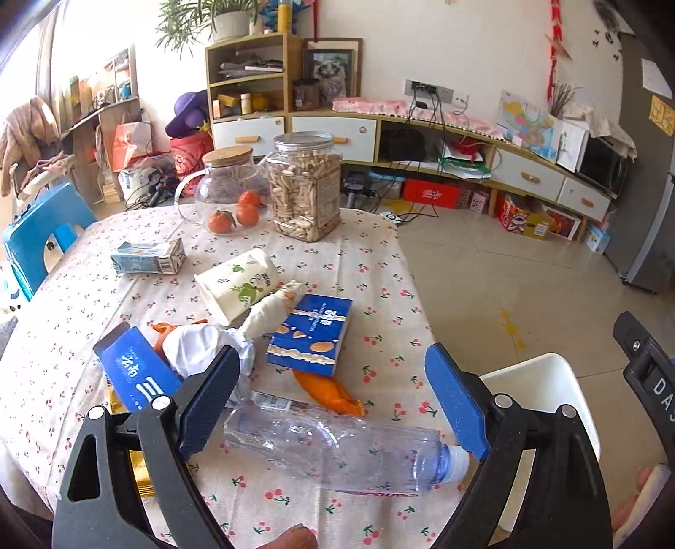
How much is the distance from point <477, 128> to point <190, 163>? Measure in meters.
approx. 1.428 m
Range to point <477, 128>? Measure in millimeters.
approx. 882 mm
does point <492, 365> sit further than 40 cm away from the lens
yes
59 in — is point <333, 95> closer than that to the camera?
yes
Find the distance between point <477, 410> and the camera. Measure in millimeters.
approx. 65 mm
